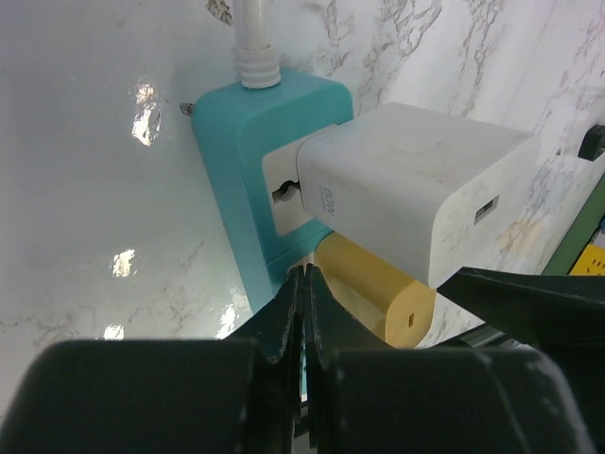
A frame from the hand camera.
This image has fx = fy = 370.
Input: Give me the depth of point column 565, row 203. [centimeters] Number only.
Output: 49.5
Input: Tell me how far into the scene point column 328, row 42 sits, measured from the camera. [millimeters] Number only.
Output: 151
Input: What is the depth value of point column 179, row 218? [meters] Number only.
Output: 0.142
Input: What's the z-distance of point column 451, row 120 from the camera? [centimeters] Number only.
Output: 11.8
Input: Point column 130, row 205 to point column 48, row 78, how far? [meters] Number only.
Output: 0.045
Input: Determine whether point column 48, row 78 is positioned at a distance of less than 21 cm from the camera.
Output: yes
